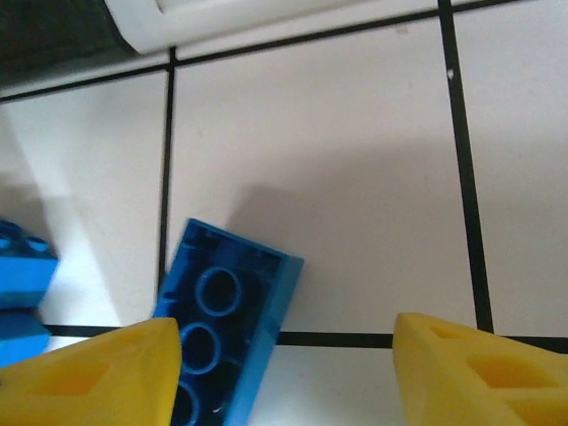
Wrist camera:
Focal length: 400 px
Which way does the tiles near (357, 197) slide in the picture if it's pulled toward the blue lego near (221, 313), left or right? left
After rotating this photo by 360 degrees, is the blue lego near (221, 313) to the right or left of the tiles near (357, 197)? left
